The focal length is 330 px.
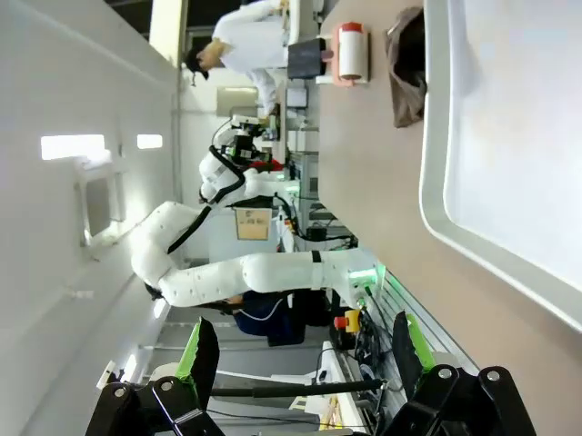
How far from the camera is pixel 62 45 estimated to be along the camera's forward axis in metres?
1.865

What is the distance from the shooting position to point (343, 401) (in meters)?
0.872

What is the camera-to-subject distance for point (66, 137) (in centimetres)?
215.5

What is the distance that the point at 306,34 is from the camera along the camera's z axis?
1.609m

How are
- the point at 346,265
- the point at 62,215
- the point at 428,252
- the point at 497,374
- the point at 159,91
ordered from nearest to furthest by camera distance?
1. the point at 497,374
2. the point at 428,252
3. the point at 346,265
4. the point at 62,215
5. the point at 159,91

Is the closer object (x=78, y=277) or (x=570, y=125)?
(x=570, y=125)

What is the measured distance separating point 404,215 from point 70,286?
2.592 meters

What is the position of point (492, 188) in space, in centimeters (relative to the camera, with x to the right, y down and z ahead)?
(19.2, -3.4, 27.6)

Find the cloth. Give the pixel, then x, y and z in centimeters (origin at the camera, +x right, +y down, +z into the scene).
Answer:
(406, 66), at (13.9, -19.0, 35.2)

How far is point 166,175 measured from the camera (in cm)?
506.8

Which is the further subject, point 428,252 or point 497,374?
point 428,252

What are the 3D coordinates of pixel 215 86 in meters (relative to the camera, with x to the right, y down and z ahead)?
(-1.366, -2.469, 5.508)

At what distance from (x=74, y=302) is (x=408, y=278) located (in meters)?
2.631

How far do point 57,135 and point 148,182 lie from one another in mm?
2148

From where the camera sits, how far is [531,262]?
8.73 inches

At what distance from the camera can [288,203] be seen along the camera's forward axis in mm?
2406

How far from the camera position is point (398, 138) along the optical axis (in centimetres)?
49.2

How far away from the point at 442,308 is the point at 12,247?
7.242 ft
